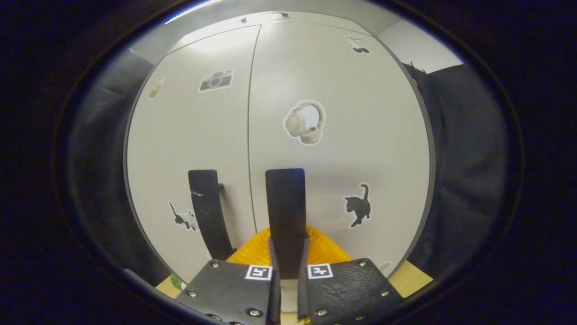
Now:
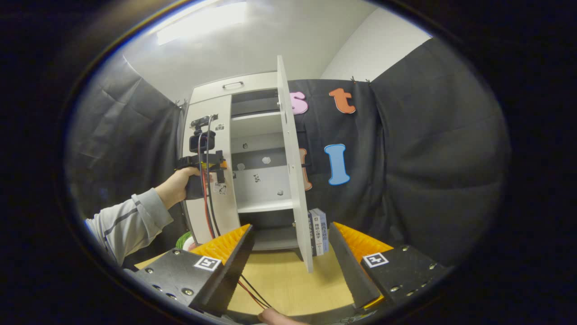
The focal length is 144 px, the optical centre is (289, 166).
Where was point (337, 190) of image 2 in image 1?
hidden
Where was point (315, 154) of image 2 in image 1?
hidden
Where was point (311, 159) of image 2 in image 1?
hidden
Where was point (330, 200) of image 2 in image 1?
hidden
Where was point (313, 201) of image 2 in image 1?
hidden
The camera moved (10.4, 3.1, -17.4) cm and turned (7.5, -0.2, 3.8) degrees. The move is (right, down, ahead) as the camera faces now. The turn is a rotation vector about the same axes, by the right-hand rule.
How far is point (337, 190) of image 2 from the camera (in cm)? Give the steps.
In image 1: hidden, so can't triangulate
Depth by eye ≈ 38.2 cm
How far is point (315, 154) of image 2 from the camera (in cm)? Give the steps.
In image 1: hidden, so can't triangulate
Depth by eye ≈ 38.7 cm
